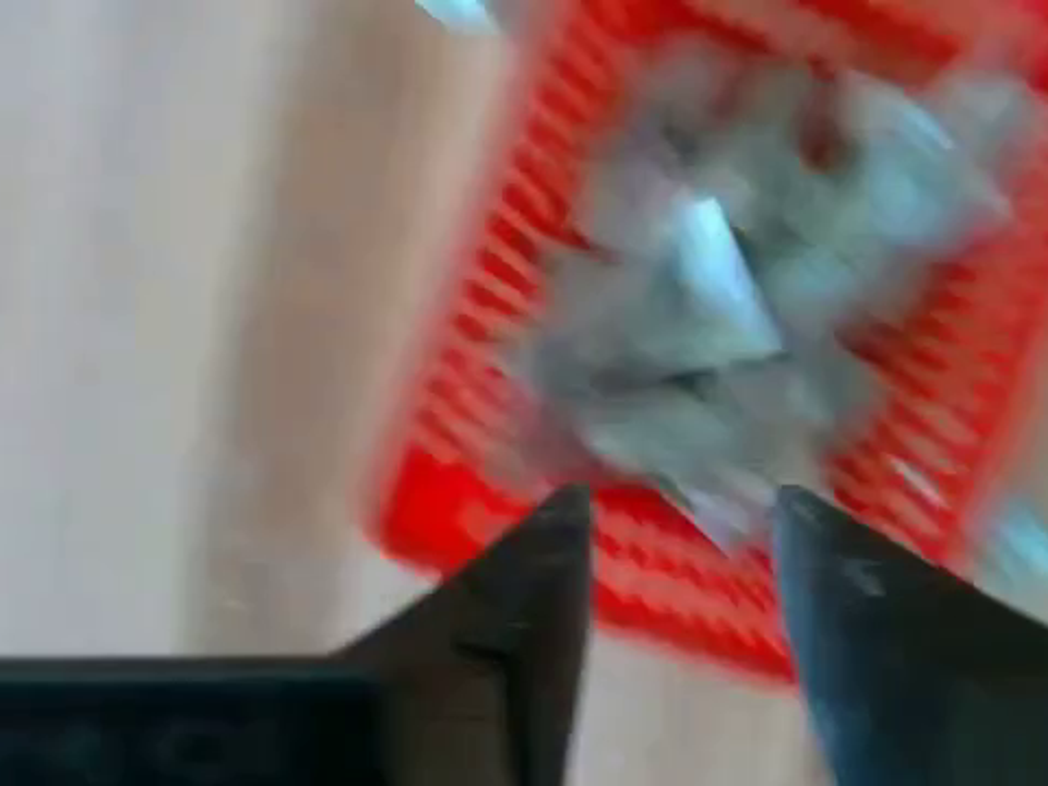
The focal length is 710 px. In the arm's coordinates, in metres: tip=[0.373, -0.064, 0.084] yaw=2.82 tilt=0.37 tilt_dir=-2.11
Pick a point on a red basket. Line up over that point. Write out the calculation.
Red basket: pixel (691, 614)
Where the gripper would land: (652, 484)
Offset right in the image ~ 0.006 m
Offset up in the image ~ -0.027 m
Image right, in the arm's axes = (cos(yaw), sin(yaw)) = (cos(2.82), sin(2.82)) = (-0.949, 0.316)
Image up, in the arm's axes = (-sin(yaw), cos(yaw)) = (-0.316, -0.949)
Move = offset right * image right + offset up * image up = 0.006 * (-0.949, 0.316) + (-0.027) * (-0.316, -0.949) = (0.003, 0.028) m
Goal = tip + move = (0.373, -0.064) + (0.003, 0.028) = (0.376, -0.036) m
Length of the move = sqrt(0.003**2 + 0.028**2) = 0.028 m
Already lined up (within 0.02 m)? 0.028 >= 0.02, so no
